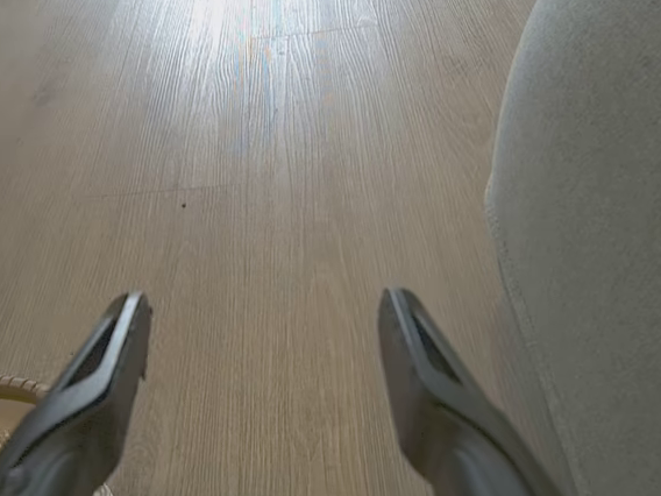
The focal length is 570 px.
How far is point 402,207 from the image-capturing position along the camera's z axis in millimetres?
581

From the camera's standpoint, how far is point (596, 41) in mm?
254

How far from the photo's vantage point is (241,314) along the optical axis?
1.668 feet

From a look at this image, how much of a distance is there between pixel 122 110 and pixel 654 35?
635 millimetres

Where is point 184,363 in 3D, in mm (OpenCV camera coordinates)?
(-123, 97, 479)

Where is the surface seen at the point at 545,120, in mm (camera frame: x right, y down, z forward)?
(107, -65, 301)

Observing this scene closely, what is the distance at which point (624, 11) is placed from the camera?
238mm

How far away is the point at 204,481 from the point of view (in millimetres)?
417

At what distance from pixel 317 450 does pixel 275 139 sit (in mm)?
359

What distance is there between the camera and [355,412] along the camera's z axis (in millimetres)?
448

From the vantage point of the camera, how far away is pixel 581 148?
0.27m

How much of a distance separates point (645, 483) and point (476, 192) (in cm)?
38.0

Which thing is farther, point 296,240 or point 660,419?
point 296,240

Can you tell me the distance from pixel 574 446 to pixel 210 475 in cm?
24.9

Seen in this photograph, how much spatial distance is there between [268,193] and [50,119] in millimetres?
338

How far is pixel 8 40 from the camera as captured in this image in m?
0.85

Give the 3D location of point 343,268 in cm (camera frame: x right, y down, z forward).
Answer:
(1.1, 1.8, 53.7)

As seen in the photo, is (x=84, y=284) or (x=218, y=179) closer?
(x=84, y=284)

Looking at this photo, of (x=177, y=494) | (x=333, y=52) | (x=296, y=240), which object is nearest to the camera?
(x=177, y=494)

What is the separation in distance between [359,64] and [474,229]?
0.31 metres

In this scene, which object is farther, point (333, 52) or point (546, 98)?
point (333, 52)

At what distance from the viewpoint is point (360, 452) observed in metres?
0.43

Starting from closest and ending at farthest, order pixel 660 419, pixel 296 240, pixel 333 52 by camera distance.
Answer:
pixel 660 419 → pixel 296 240 → pixel 333 52
